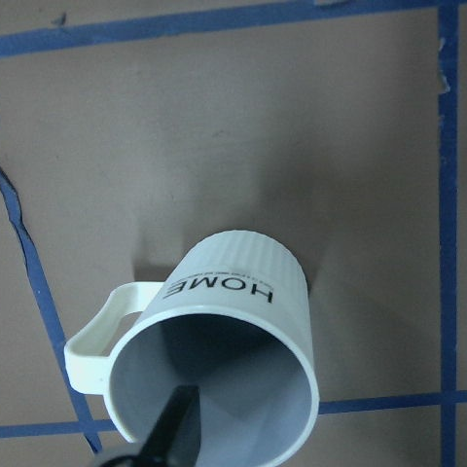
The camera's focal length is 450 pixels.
distance left right from fingers to the cup at (224, 328)?
[A] left: 5.9 cm
[B] right: 5.9 cm
Answer: [A]
how far do I still have to push forward to be even with the cup at (224, 328)
[A] 23.5 cm
[B] 11.0 cm
Answer: [B]
